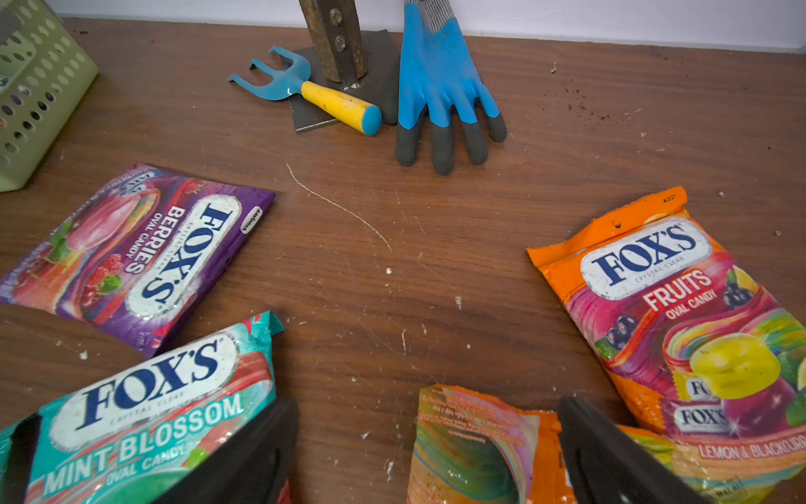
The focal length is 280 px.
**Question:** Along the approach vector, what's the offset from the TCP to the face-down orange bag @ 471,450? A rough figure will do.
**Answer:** 0.03 meters

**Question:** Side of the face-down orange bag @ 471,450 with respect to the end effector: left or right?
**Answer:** right

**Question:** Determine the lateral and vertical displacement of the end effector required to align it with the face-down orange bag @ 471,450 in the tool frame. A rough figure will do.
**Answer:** right: 0.03 meters, then down: 0.07 meters

